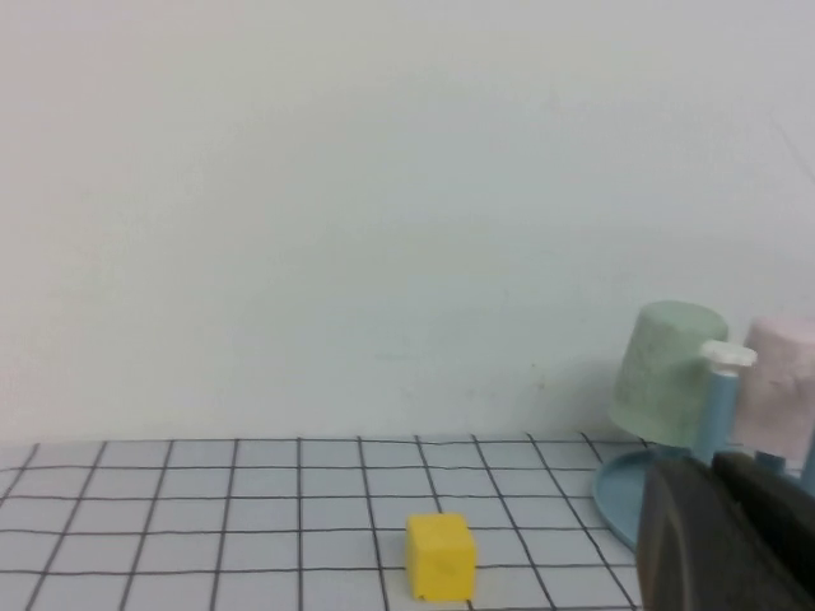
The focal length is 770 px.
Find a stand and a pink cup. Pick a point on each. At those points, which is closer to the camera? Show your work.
Stand: pixel (623, 489), depth ~ 58.7 cm
Pink cup: pixel (779, 382), depth ~ 49.0 cm
Comparison: 49.0 < 58.7
Closer to the camera: pink cup
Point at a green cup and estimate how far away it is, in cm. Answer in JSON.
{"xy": [662, 369], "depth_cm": 51.8}
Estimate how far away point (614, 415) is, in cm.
55.5
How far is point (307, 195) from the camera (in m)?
0.572
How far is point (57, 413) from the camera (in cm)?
59.8
